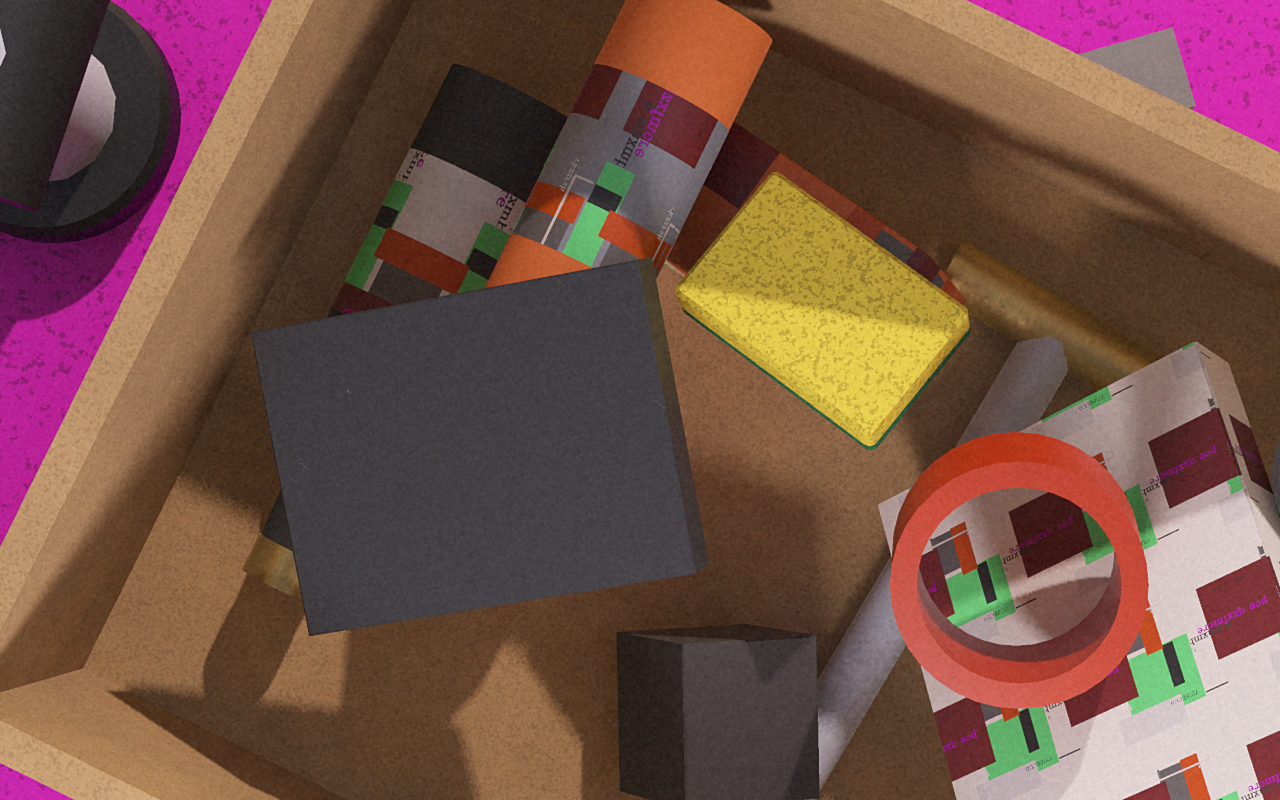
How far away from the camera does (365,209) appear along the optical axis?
1278 millimetres

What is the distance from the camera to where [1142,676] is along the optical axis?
1.13 metres

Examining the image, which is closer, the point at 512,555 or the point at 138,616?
the point at 512,555

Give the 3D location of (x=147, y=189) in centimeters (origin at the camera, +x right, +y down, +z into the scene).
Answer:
(-21.1, -9.0, 126.0)

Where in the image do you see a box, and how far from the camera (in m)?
[718, 713], 1.190 m

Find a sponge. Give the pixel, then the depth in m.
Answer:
[823, 310], 1.138 m

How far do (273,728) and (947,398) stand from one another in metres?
0.33

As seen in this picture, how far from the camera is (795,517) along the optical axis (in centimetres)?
127.2

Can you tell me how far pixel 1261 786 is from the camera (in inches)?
42.84

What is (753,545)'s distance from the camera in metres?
1.27

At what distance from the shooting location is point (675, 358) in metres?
1.27

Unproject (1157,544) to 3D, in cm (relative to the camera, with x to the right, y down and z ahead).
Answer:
(20.2, 5.6, 114.5)

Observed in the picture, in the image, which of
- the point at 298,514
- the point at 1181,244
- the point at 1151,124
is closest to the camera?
the point at 1151,124

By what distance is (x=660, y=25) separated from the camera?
1145 mm

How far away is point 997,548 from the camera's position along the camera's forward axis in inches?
46.82

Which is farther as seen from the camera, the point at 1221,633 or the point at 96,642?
the point at 96,642

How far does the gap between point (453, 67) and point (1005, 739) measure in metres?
0.36

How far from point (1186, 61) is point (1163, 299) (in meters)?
0.10

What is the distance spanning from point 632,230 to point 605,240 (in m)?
0.01
